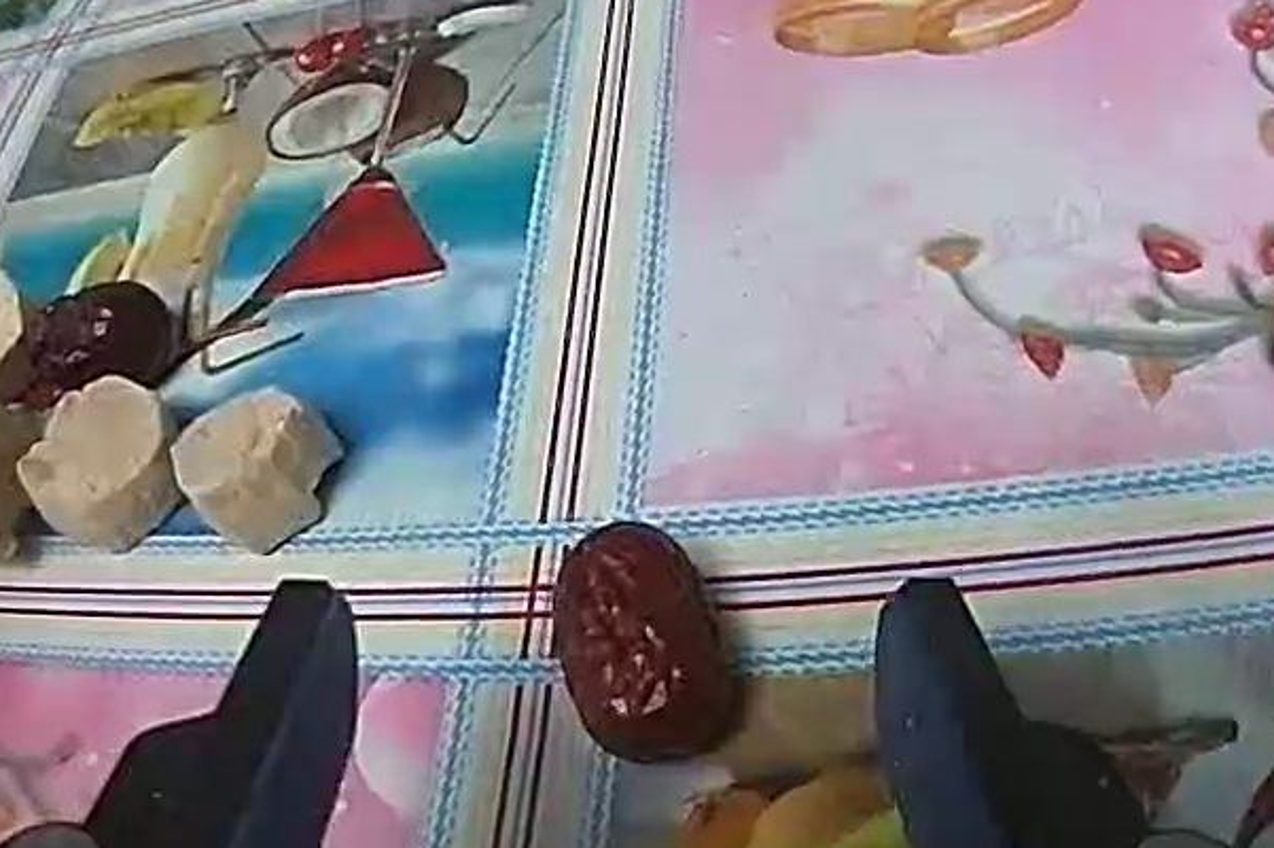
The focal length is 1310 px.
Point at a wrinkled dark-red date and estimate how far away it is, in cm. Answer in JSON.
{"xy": [641, 641], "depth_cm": 13.8}
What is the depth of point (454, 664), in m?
0.160
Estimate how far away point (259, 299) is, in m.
0.214
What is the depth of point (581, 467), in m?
0.175
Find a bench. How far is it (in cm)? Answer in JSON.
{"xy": [1092, 246], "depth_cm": 17.6}
